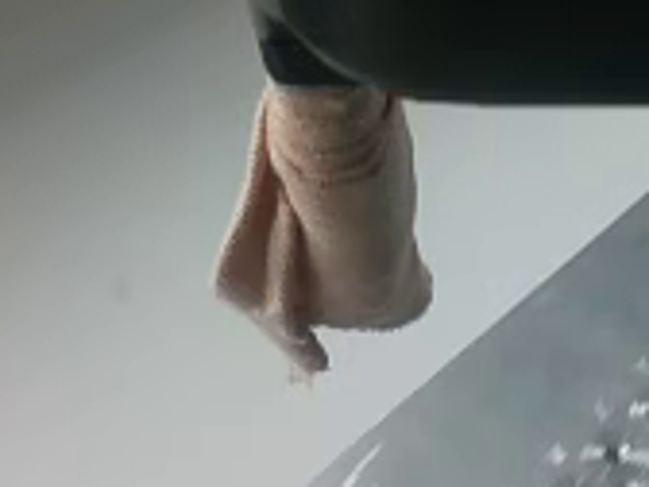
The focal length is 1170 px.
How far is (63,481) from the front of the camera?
1253 millimetres

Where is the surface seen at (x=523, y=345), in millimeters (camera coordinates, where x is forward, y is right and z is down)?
(357, 61, 32)

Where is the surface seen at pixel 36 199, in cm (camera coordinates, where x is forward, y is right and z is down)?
(163.3, -37.5, -6.0)

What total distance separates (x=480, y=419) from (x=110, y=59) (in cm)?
160.7

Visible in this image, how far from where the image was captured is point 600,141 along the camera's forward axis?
1.233 m

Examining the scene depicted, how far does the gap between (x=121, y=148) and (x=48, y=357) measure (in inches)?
15.24

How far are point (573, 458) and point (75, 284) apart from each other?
3.991 ft

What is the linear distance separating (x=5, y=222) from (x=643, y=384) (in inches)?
53.80

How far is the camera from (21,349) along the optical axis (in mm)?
1415

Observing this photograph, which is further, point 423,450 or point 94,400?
point 94,400

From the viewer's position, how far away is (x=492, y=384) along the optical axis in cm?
34.8

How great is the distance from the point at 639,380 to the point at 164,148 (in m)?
1.371

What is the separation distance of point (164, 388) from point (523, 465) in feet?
3.359

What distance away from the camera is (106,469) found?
1.252m

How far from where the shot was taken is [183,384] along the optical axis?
1.316 metres

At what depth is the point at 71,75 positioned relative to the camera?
1855mm

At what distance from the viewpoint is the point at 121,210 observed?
157.7 centimetres

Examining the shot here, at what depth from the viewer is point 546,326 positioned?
1.186 feet

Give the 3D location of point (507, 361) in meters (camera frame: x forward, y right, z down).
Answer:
(0.354, 0.055, 0.036)
